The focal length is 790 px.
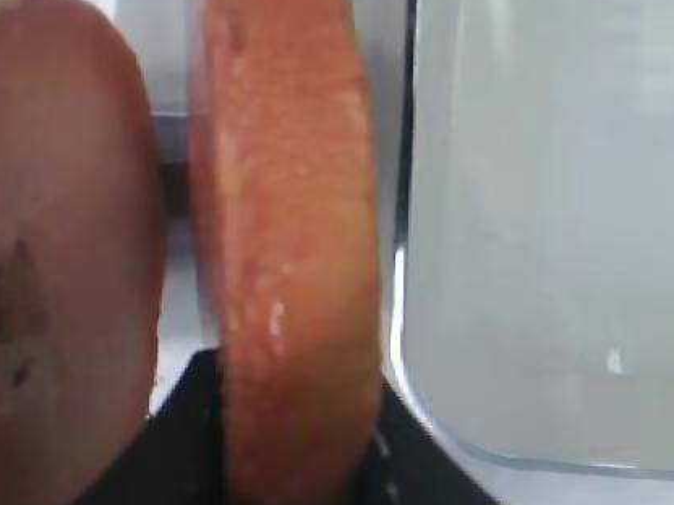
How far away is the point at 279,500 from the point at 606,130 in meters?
0.118

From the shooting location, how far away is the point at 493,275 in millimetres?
186

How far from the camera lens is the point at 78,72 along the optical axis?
127 millimetres

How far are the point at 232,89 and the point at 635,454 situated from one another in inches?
5.59

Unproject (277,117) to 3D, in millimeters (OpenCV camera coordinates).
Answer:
(-6, -13, 78)

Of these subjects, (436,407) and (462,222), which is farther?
(436,407)

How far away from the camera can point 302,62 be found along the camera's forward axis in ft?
0.265

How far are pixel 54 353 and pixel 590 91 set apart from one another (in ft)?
0.385

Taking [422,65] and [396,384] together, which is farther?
[396,384]

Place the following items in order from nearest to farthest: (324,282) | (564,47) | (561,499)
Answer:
(324,282) < (564,47) < (561,499)

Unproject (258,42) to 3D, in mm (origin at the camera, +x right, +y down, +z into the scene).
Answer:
(-8, -22, 80)

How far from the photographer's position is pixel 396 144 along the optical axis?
17.5cm

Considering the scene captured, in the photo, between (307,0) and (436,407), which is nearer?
(307,0)

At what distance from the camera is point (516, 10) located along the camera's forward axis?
0.532 ft

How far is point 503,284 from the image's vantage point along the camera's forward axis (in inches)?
7.36

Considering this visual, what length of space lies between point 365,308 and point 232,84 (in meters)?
0.026

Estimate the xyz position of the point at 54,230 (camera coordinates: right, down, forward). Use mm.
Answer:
(-43, -3, 119)

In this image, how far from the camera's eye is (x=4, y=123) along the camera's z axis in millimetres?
105

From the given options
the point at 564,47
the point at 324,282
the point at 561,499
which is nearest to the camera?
the point at 324,282

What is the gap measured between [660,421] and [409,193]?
7.5 centimetres

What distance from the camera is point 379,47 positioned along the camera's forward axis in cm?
16.7

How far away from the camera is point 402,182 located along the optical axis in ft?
0.586
